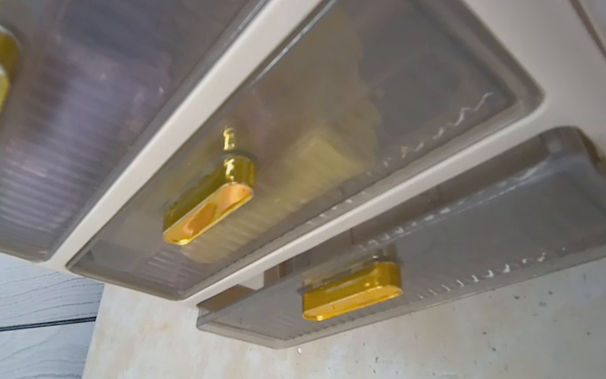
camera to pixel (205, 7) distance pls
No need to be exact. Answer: 9 cm
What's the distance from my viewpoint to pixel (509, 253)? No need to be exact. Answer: 17 cm
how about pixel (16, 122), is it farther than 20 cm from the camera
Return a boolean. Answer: false
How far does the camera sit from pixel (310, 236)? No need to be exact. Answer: 17 cm
